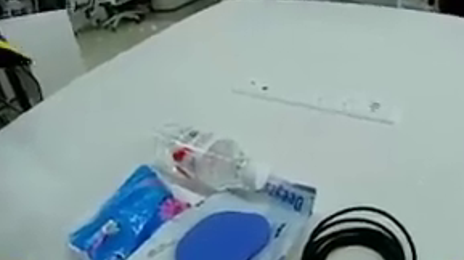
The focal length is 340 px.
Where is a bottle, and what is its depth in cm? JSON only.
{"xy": [193, 153], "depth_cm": 41.2}
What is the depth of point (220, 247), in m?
0.332
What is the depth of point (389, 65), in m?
0.635
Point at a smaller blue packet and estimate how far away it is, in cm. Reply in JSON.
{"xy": [143, 201], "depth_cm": 38.8}
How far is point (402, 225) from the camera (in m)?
0.305
